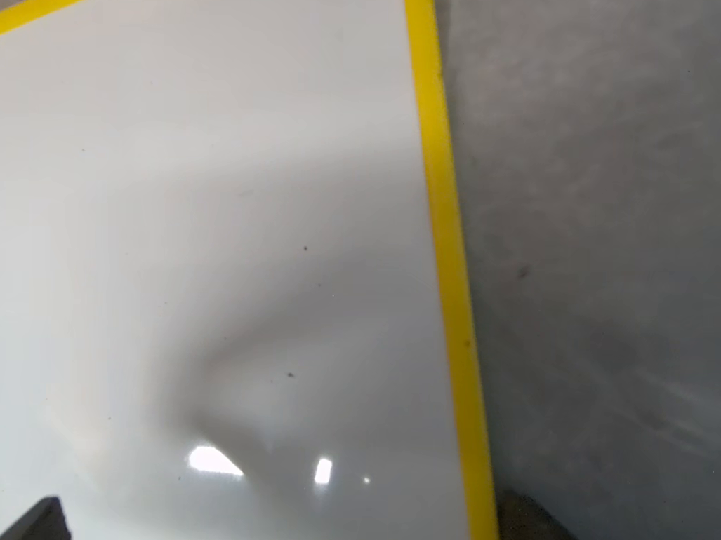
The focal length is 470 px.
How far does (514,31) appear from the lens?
0.310 feet

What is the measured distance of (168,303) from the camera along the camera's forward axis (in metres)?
0.115

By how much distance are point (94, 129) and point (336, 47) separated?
67mm

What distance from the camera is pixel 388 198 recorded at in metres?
0.102

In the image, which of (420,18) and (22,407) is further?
(22,407)

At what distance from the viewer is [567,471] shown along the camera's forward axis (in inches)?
3.95

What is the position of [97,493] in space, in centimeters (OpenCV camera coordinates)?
(-7.4, 5.9, 12.5)

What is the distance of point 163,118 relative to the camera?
0.110 m

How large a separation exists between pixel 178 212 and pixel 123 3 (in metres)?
0.052

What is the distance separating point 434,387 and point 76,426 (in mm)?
99

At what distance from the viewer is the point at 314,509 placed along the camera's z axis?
0.112 metres

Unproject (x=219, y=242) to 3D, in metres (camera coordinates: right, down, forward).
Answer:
(-0.034, -0.006, 0.110)

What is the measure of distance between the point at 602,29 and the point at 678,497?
0.080 meters

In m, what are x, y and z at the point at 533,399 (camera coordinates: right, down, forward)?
(0.033, 0.024, 0.100)

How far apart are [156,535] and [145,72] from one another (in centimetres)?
11.4

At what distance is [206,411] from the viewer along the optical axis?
116 mm

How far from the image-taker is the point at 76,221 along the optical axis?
11.8 centimetres

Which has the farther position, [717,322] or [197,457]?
[197,457]

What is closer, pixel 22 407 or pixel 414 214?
pixel 414 214

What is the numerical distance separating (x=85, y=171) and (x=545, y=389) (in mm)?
119

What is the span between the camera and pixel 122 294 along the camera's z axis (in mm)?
117
